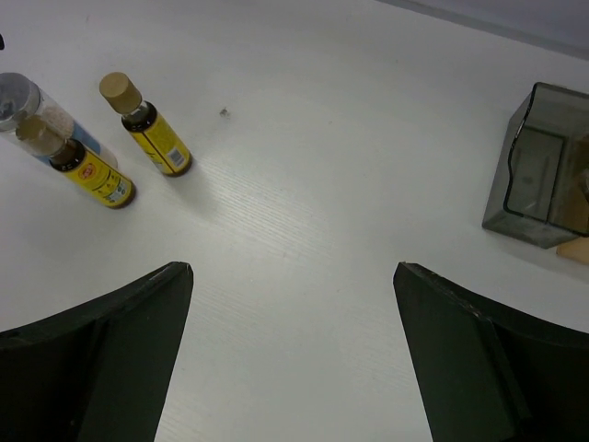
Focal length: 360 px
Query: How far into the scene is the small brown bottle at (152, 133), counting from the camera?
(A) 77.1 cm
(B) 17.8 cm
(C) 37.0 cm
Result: C
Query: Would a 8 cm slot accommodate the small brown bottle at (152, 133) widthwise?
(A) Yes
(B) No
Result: A
